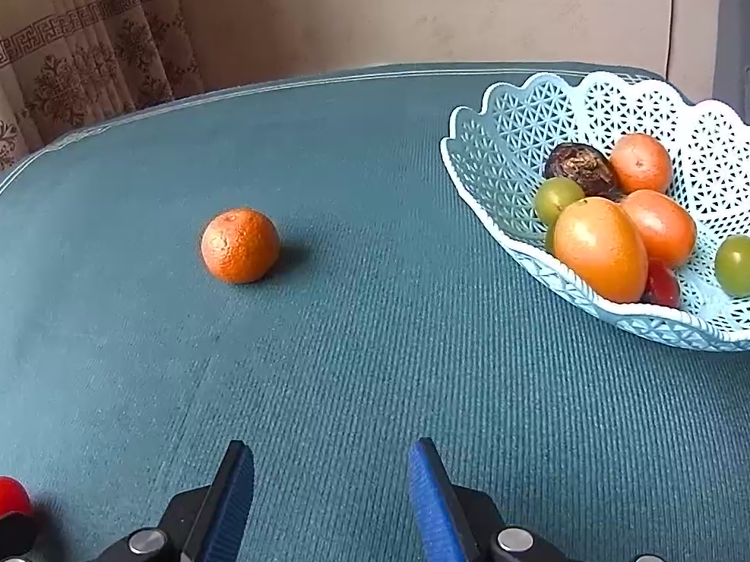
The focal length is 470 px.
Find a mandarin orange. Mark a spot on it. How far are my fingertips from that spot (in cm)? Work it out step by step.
Where the fingertips would meet: at (334, 461), depth ≈ 12.9 cm
Mandarin orange: at (241, 246), depth ≈ 21.9 cm
Ahead = object depth - fingertip depth = 21.9 - 12.9 = 9.0 cm
Right of the fingertips ≈ -4.4 cm
Down from the fingertips ≈ -7.8 cm
Total distance = √(ahead² + right² + down²) = √(9.0² + (-4.4)² + (-7.8)²) = 12.7 cm
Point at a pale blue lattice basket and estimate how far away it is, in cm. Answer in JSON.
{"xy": [716, 337], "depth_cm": 10.6}
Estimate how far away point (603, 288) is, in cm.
14.5
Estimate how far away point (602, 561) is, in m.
0.118
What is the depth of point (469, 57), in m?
1.180
